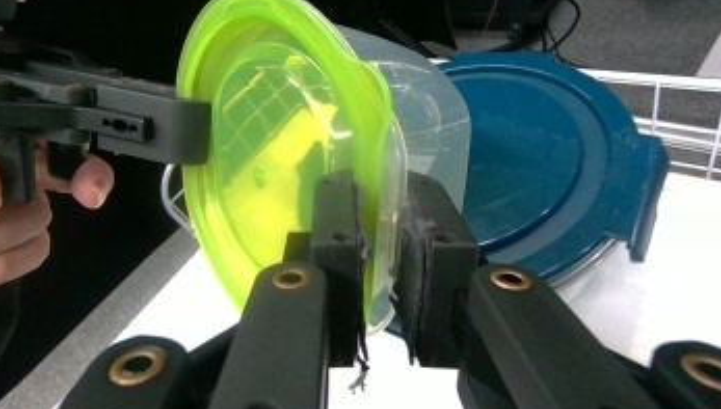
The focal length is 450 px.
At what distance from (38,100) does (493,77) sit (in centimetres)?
20.1

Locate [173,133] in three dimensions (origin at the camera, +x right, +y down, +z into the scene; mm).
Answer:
(-66, -25, 154)

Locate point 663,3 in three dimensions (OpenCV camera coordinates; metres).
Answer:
(1.029, -0.687, 1.579)

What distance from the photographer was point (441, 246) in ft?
0.255

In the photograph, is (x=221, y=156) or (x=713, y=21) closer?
(x=221, y=156)

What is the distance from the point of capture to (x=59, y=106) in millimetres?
144

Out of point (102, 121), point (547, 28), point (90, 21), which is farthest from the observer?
point (547, 28)

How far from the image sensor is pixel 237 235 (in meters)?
0.174

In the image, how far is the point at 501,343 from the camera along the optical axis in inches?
2.49

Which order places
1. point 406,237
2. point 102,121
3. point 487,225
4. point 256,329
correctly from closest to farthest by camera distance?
point 256,329, point 406,237, point 102,121, point 487,225

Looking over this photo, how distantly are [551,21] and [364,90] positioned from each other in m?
1.893

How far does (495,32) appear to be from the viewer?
1.749 meters

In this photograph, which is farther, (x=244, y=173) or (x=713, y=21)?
(x=713, y=21)

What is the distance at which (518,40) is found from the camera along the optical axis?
1.684m

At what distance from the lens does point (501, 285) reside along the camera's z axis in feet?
0.238

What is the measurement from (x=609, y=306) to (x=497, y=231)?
27.8 cm

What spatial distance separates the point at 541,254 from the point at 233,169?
0.374 ft

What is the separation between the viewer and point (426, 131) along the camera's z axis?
134mm

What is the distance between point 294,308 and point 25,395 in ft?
5.990

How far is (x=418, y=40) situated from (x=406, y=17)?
0.105 meters

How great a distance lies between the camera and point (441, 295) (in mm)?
80

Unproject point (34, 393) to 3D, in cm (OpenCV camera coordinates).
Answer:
(-105.6, 61.3, 139.6)
